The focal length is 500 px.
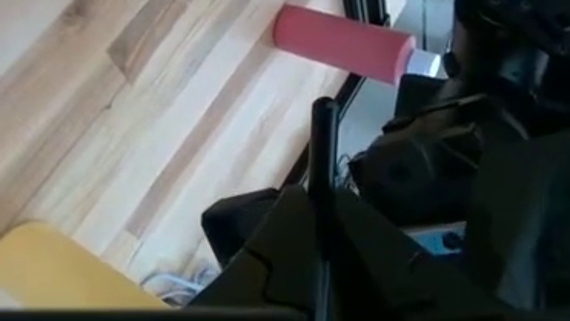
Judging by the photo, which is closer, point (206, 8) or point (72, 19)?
point (72, 19)

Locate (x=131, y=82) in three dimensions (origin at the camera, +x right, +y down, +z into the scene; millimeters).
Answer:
(-114, -58, 364)

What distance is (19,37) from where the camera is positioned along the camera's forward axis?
27.7cm

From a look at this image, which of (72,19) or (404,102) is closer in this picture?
(404,102)

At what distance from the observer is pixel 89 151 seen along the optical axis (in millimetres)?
356

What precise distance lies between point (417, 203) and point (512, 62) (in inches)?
4.28

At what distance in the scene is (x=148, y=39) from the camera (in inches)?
14.28

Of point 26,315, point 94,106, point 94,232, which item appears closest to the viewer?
point 26,315

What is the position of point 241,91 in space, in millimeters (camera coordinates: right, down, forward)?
(-44, -70, 499)

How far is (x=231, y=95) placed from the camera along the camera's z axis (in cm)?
48.6

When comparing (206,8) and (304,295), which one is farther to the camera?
(206,8)

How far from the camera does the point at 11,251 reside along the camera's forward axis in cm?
31.7

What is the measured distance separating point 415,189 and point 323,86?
49.5cm

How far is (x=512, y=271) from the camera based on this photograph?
115 mm

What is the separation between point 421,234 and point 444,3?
4.231 meters

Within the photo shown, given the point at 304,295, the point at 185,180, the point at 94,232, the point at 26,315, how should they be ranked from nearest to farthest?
the point at 26,315, the point at 304,295, the point at 94,232, the point at 185,180

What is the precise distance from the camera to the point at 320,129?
102 millimetres

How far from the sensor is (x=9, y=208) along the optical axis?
316mm

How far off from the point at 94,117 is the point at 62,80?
42 millimetres

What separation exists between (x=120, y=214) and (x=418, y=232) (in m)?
0.299

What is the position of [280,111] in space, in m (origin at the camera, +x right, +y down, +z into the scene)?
(-0.006, -0.058, 0.583)

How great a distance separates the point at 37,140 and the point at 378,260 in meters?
0.297

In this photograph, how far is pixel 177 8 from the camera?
1.231 feet
